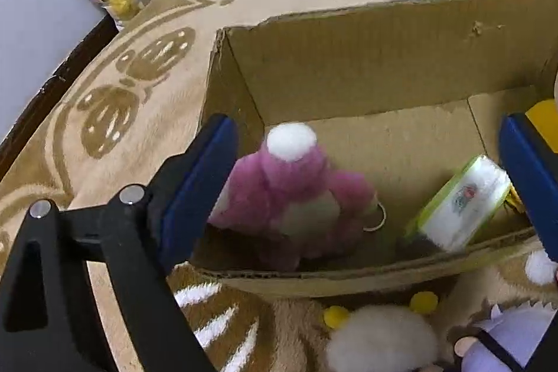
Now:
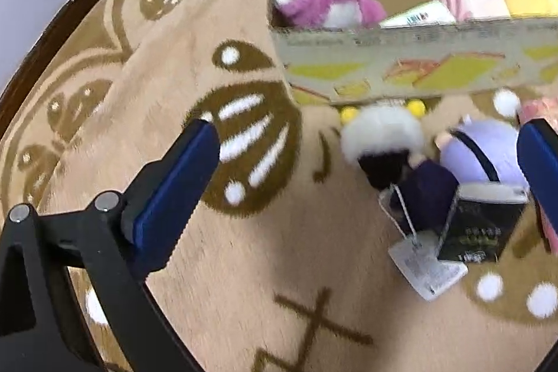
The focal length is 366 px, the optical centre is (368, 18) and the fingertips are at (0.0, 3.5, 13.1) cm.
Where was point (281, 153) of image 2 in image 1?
[252, 354]
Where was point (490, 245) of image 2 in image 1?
out of view
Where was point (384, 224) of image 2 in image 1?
out of view
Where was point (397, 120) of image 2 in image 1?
[400, 335]
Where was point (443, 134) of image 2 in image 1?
[464, 337]
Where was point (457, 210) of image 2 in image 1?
out of view
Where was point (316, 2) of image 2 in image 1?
[263, 209]
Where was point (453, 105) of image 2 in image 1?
[473, 285]
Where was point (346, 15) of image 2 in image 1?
[313, 211]
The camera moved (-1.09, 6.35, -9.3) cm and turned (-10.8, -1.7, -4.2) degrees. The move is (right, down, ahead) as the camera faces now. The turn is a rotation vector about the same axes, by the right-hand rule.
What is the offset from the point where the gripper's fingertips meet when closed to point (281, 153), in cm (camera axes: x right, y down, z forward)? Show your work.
In image 1: (252, 354)
Lens distortion: too large to triangulate
Depth ≈ 27.5 cm
Right of the camera ≈ -7.0 cm
Down from the camera ≈ 10.9 cm
Offset = (right, down, depth) - fingertips = (-7.0, 10.9, 27.5) - (0.0, 3.5, 13.1) = (-7.0, 7.4, 14.4) cm
Between the fingers? no
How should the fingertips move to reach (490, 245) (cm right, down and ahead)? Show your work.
In image 1: out of view, so can't triangulate
Depth ≈ 20.1 cm
Right of the camera ≈ 8.2 cm
Down from the camera ≈ 15.2 cm
Offset = (right, down, depth) - fingertips = (8.2, 15.2, 20.1) - (0.0, 3.5, 13.1) = (8.2, 11.7, 7.0) cm
Between the fingers? no
